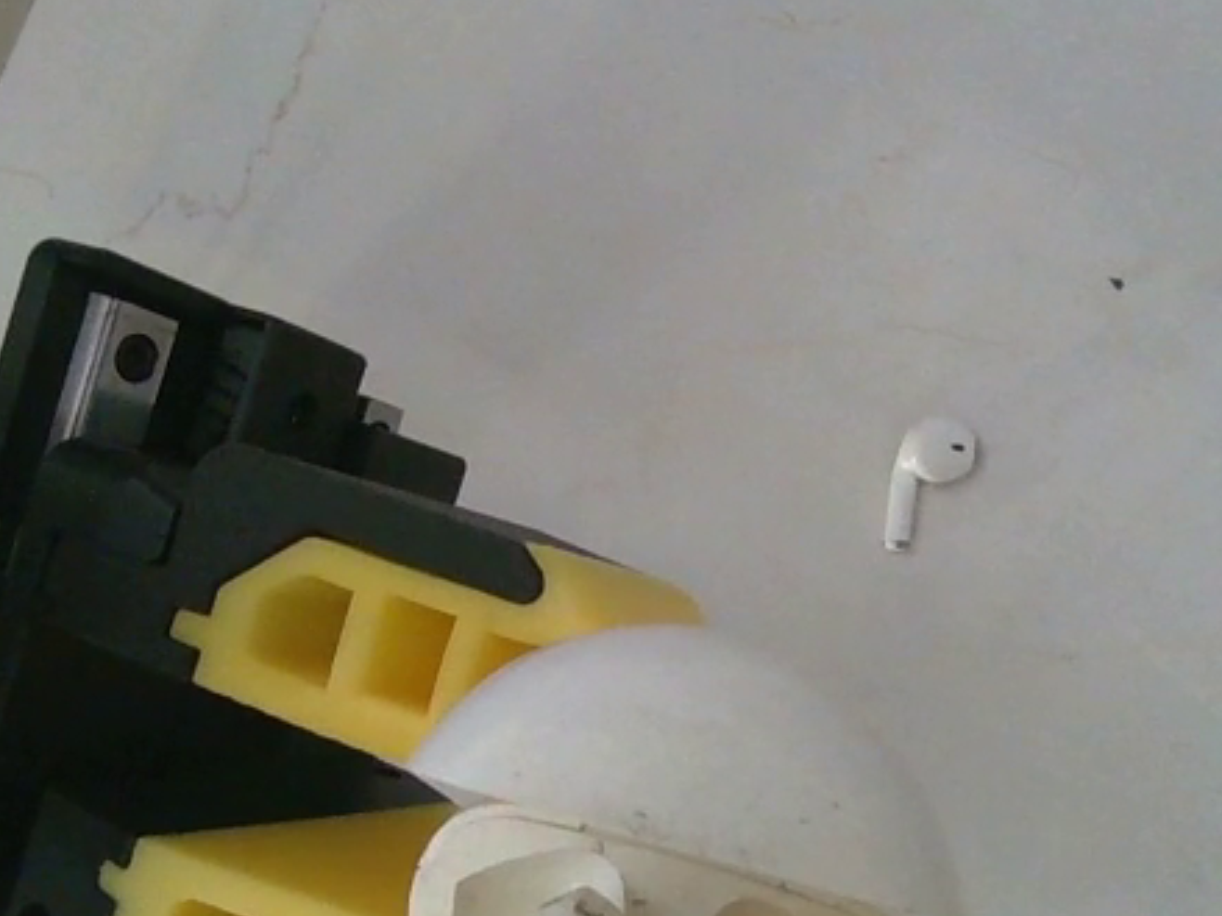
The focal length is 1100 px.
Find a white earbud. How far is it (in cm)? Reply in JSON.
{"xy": [939, 452], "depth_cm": 25.3}
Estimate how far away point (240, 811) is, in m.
0.13
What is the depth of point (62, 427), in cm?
12.9
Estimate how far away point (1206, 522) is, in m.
0.23
